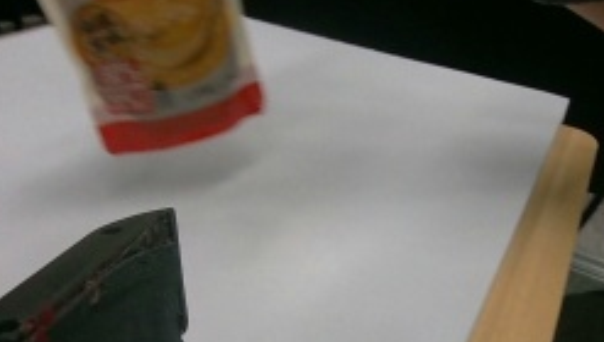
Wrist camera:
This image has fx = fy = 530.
<question>Give a pixel on the wooden-edged desk, and its distance along the optical axis in mm.</question>
<answer><500, 335>, 270 millimeters</answer>
<question>I'd like the distance from the camera to point <539, 37>. [mm]</question>
<answer>around 1040 millimeters</answer>
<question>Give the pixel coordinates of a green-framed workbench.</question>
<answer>no green-framed workbench in view</answer>
